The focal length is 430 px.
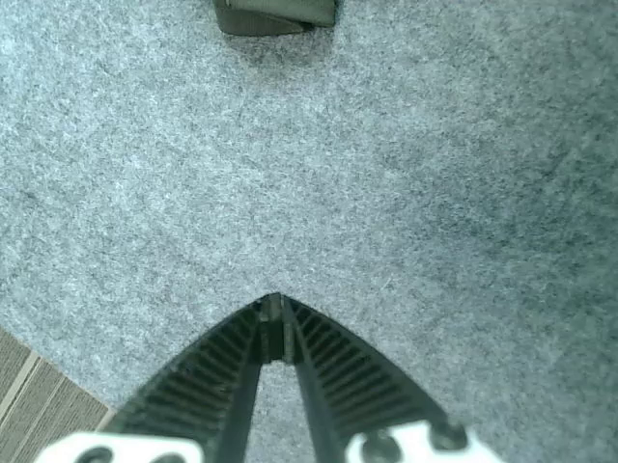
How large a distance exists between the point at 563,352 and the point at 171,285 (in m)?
0.198

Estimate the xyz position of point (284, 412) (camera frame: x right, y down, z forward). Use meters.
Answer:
(-0.012, 0.096, 0.233)

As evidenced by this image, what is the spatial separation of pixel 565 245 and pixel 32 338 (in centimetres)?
28.7

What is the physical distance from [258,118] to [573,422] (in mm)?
211

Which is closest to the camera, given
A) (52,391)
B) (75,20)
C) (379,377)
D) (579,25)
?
(379,377)

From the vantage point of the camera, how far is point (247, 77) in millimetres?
216

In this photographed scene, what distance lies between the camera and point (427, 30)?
0.659ft

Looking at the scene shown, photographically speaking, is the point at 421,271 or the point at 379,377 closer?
the point at 379,377

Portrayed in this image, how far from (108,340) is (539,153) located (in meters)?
0.241

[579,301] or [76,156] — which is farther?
[76,156]

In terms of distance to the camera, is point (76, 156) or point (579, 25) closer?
point (579, 25)

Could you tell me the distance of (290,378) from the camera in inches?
9.06

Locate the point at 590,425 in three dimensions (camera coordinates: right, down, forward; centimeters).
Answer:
(13.4, 9.2, 20.6)

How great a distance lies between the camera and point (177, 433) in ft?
0.258

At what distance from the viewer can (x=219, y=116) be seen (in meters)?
0.221

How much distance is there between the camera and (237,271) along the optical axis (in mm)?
228

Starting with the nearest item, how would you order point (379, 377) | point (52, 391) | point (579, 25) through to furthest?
point (379, 377)
point (579, 25)
point (52, 391)

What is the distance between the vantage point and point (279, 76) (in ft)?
0.701

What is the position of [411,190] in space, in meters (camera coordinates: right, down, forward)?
(0.050, -0.020, 0.209)

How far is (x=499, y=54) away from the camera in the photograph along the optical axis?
197mm

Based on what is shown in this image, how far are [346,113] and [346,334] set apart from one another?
13.0 cm

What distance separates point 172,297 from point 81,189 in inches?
3.01

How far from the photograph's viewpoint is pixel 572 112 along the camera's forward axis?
19.5cm
